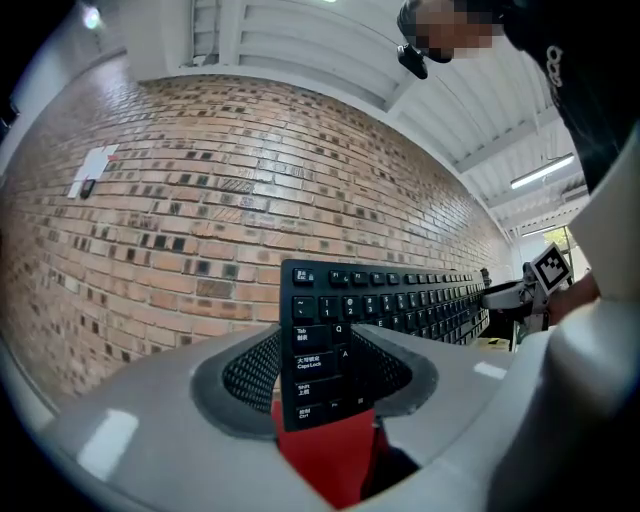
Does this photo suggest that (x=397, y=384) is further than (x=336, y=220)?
No

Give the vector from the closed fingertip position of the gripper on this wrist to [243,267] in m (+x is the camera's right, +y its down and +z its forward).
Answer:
(-0.242, -0.007, 0.333)

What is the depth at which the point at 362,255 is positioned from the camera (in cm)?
60.7

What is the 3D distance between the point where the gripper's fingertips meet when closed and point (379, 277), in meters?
0.05

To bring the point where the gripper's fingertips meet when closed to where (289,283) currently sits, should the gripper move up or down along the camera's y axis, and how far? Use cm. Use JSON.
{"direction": "up", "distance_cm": 3.3}

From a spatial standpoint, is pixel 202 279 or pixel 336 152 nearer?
pixel 202 279

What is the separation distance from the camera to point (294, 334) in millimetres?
89

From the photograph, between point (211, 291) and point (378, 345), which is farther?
point (211, 291)

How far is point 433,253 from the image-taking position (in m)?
0.81

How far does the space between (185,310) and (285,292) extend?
48.0 centimetres

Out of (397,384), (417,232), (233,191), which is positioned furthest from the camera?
(417,232)

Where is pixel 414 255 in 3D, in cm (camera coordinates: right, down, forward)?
(51.4, 1.5, 73.2)

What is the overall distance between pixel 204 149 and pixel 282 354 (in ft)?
2.47

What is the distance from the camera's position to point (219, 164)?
470 millimetres

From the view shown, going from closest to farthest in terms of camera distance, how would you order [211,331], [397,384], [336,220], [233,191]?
[397,384] < [211,331] < [233,191] < [336,220]

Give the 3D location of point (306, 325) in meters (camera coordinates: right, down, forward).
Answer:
(-0.008, 0.048, 0.094)

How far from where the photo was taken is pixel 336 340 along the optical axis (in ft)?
0.31

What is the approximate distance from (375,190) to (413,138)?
1.10 metres

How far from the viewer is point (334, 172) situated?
2.133ft

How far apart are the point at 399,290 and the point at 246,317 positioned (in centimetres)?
44.7

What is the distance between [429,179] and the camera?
1.02 m

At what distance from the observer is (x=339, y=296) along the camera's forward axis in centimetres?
10.5

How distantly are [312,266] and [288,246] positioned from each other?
414 millimetres

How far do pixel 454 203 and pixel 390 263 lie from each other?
121.8cm

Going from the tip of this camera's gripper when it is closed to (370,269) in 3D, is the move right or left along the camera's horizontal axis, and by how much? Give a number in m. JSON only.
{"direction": "right", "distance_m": 0.034}

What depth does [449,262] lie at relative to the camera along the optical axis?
87.5cm

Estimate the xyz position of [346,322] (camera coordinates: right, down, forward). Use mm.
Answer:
(20, 50, 101)
